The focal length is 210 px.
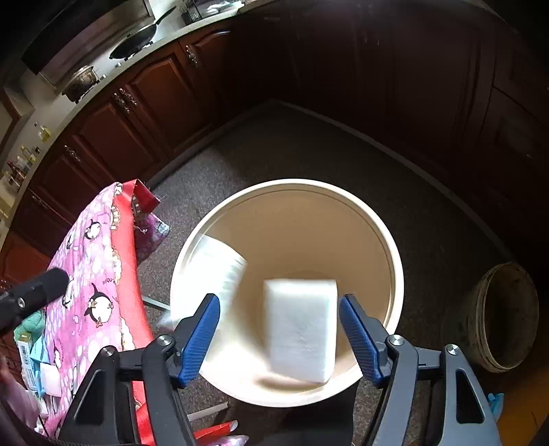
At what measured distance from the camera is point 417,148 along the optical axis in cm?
59.5

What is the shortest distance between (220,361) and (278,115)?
4.373 feet

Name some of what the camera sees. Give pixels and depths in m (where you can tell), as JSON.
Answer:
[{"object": "dark old bucket", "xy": [504, 316]}, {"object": "white sponge", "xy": [300, 329]}, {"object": "carton", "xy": [220, 271], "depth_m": 0.295}, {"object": "bin", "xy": [288, 185], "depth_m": 0.267}]

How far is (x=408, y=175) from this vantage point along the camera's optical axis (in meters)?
0.705

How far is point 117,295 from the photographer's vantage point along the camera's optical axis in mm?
176

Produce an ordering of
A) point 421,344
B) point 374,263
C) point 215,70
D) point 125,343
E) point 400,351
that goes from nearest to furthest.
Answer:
point 400,351 → point 125,343 → point 374,263 → point 421,344 → point 215,70

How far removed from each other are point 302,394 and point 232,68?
141.2 centimetres

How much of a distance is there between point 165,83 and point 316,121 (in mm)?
873

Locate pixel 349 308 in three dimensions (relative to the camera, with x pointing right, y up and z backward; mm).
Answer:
(38, -34, -104)

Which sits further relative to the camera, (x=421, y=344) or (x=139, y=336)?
(x=421, y=344)

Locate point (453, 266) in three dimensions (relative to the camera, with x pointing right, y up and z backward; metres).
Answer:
(0.572, -0.073, -0.506)

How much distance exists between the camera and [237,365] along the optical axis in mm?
215

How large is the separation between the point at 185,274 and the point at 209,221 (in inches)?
3.08

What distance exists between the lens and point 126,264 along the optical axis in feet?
0.722

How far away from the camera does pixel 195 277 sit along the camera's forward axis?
10.58 inches

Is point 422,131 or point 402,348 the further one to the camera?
point 422,131

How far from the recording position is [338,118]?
2.870 ft

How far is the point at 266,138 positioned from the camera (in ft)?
3.507
